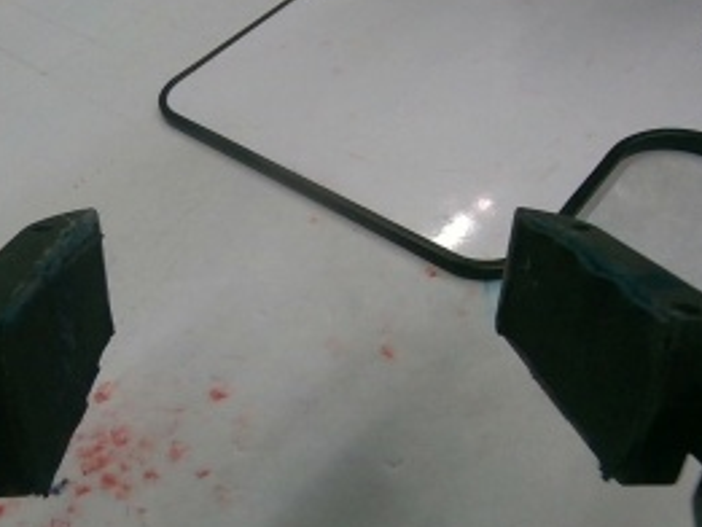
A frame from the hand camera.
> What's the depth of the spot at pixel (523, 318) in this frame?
~11.1 cm
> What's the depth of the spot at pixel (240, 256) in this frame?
~17.9 cm
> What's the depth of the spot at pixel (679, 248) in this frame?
~17.2 cm
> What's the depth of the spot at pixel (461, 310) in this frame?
~16.3 cm
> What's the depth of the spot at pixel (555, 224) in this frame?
~10.6 cm
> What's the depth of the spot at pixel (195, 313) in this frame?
~16.6 cm
